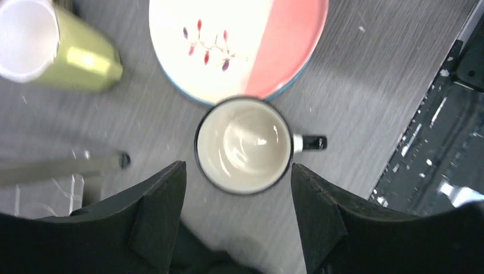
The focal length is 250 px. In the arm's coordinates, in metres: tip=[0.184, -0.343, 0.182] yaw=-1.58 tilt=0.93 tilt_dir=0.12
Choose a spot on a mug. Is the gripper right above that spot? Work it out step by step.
Mug: at (247, 145)
Spot straight below the gripper: (255, 161)
Error right in the image ≈ -0.007 m
Error up in the image ≈ 0.016 m
Image right, in the arm's axes = (cos(yaw), sin(yaw)) = (cos(-1.58), sin(-1.58)) = (-0.009, -1.000)
Image up, in the arm's axes = (-sin(yaw), cos(yaw)) = (1.000, -0.009)
Move = error right * image right + error up * image up = -0.007 * (-0.009, -1.000) + 0.016 * (1.000, -0.009) = (0.016, 0.007) m
Target = tip + move = (0.184, -0.343) + (0.016, 0.007) = (0.200, -0.336) m
Length of the move = sqrt(0.016^2 + 0.007^2) = 0.017 m
Lined up (within 0.02 m)? 0.017 < 0.02, so yes
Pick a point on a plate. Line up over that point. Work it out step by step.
Plate: at (234, 45)
Spot straight below the gripper: (255, 161)
Error right in the image ≈ -0.028 m
Error up in the image ≈ 0.133 m
Image right, in the arm's axes = (cos(yaw), sin(yaw)) = (cos(-1.58), sin(-1.58)) = (-0.009, -1.000)
Image up, in the arm's axes = (-sin(yaw), cos(yaw)) = (1.000, -0.009)
Move = error right * image right + error up * image up = -0.028 * (-0.009, -1.000) + 0.133 * (1.000, -0.009) = (0.133, 0.027) m
Target = tip + move = (0.184, -0.343) + (0.133, 0.027) = (0.317, -0.316) m
Length of the move = sqrt(0.133^2 + 0.027^2) = 0.136 m
Lined up before moving (within 0.02 m)? 0.136 >= 0.02, so no
